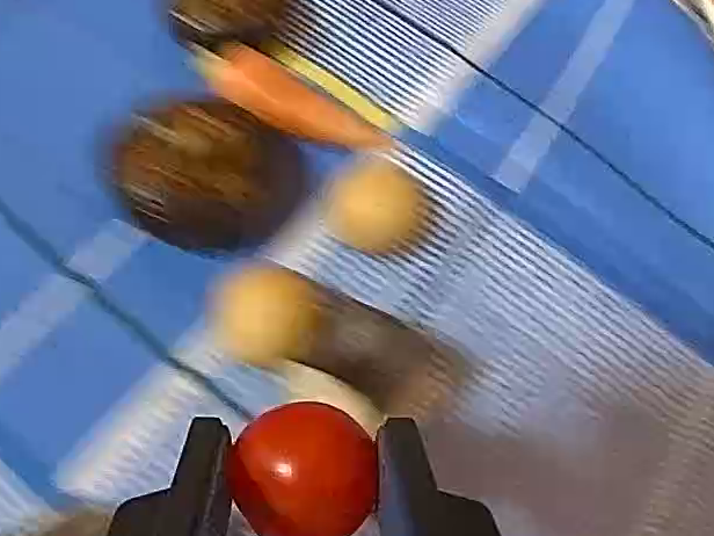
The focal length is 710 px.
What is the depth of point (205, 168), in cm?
18.8
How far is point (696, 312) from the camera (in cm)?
21.8
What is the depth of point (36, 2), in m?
0.234
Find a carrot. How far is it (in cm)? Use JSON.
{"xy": [242, 74], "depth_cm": 21.2}
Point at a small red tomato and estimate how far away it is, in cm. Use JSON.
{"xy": [300, 466], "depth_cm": 11.0}
